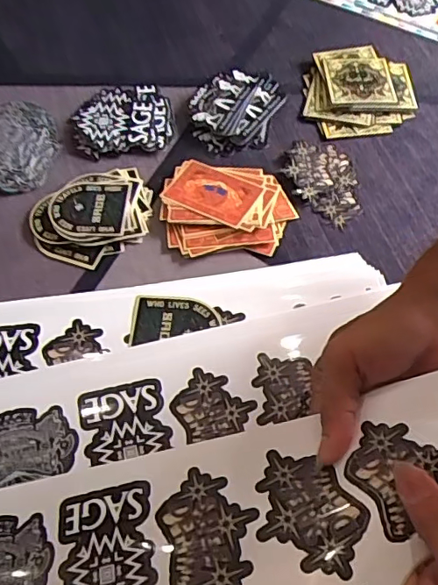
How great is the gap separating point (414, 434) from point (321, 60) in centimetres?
43.0

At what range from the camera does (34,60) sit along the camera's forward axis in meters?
0.604

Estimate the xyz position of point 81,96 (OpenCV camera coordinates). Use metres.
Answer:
(-0.138, -0.195, 0.563)

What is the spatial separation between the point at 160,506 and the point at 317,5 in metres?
0.588

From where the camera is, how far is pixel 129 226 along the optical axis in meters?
0.466

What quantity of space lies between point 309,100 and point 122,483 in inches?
16.24

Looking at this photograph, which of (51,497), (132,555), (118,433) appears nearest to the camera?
(132,555)

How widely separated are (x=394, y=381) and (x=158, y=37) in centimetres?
47.0

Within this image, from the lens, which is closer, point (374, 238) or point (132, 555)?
point (132, 555)

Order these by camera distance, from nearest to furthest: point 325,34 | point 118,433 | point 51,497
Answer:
point 51,497 < point 118,433 < point 325,34

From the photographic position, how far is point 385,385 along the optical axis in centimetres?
29.9

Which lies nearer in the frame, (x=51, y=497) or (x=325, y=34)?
(x=51, y=497)

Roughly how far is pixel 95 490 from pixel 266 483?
0.345ft

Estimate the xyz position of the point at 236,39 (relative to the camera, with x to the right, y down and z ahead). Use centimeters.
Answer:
(2.1, -27.0, 59.8)

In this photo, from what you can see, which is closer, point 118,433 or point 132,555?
point 132,555

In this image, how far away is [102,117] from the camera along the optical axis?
53.4 centimetres

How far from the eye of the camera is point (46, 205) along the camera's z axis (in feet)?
1.584

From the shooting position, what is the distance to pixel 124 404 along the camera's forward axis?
0.360 m

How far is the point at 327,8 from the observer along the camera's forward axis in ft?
2.084

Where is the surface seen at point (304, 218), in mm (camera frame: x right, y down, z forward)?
(77, -65, 475)

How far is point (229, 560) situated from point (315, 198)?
32.4 centimetres

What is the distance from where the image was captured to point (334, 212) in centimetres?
47.7

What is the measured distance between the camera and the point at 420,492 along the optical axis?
254 millimetres
